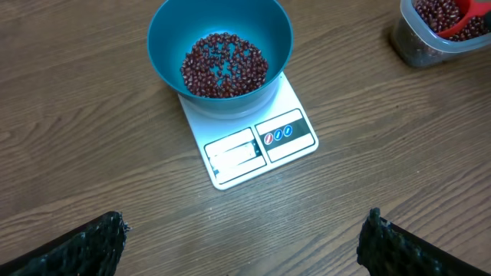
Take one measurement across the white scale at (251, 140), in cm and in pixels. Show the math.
Actual size: about 15.2 cm
Edges: (197, 145), (300, 103)
Size in the image = sqrt((300 - 197)^2 + (145 - 103)^2) = 111 px
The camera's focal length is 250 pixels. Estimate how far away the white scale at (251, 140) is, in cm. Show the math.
Depth = focal length * actual size / size in the image = 250 * 15.2 / 111 = 34.2 cm
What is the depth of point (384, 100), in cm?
37.5
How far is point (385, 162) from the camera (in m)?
0.344
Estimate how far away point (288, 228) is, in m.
0.314
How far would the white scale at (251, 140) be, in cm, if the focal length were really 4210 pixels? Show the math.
Depth = focal length * actual size / size in the image = 4210 * 15.2 / 111 = 576.5 cm
